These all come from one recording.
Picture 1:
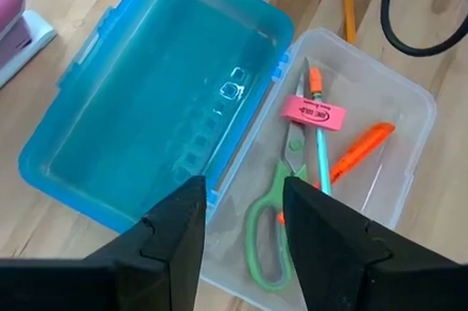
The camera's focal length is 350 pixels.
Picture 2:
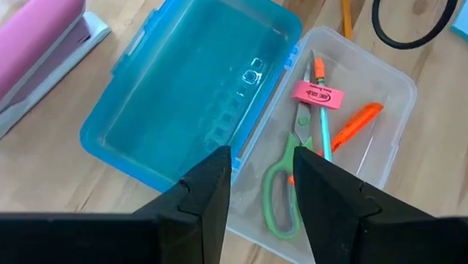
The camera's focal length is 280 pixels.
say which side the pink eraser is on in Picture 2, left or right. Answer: right
